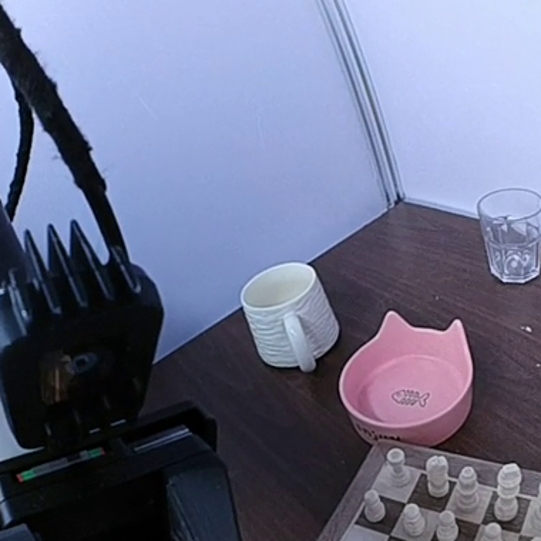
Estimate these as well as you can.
Q1. How far apart, point to point, are the white mug @ [286, 308] and the pink bowl @ [406, 380]?
A1. 14.4 cm.

Q2. Before I do anything, I need to know how wide the white mug @ [286, 308] is.
A2. 9.2 cm.

Q3. Give me the depth of the pink bowl.
A3. 45.0 cm.

